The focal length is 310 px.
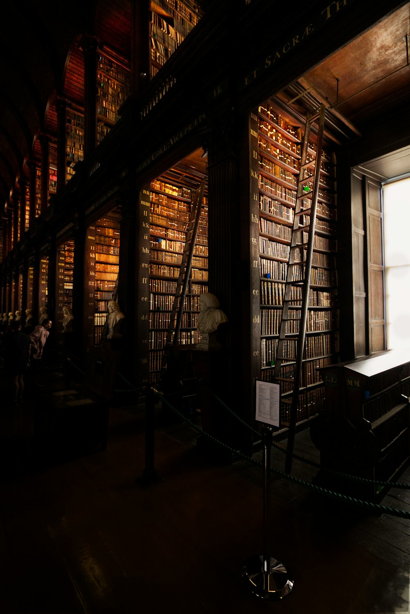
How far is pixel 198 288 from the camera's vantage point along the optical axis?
570 cm

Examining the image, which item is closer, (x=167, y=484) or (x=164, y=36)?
(x=167, y=484)

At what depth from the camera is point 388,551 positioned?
72.8 inches

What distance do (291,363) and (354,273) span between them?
5.80 feet

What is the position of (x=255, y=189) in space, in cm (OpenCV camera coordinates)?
(53, -122, 326)

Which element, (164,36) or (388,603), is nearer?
(388,603)

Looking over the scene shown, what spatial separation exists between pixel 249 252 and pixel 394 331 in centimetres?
343

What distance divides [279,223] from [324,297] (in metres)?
1.33

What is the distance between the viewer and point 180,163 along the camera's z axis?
5.44m

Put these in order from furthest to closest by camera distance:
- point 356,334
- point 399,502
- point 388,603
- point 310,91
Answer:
1. point 356,334
2. point 310,91
3. point 399,502
4. point 388,603

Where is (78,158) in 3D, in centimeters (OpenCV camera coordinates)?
(-378, -447, 941)

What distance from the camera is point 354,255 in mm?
4652

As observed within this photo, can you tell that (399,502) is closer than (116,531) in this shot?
No

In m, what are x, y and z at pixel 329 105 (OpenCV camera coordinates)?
(1.64, -2.65, 4.12)

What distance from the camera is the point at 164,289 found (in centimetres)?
550

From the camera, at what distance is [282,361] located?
380 centimetres

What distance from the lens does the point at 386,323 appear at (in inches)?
204

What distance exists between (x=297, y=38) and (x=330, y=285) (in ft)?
9.90

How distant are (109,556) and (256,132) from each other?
147 inches

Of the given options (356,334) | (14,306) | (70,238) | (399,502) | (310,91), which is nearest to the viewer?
(399,502)

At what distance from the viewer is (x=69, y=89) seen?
27.5 ft

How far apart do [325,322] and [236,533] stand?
126 inches

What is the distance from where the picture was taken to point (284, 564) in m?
1.74
